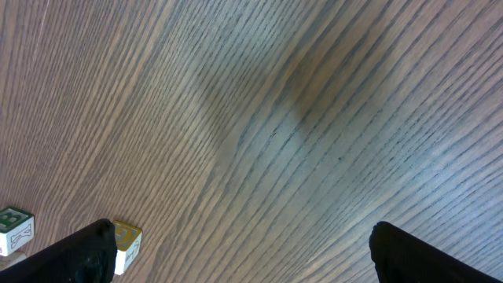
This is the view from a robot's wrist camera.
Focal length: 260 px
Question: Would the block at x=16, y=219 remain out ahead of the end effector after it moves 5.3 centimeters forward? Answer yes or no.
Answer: yes

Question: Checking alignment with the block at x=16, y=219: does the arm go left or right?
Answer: left

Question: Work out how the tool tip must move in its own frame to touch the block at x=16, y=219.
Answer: 23.8 centimeters to the left / 10.9 centimeters down / 12.7 centimeters forward

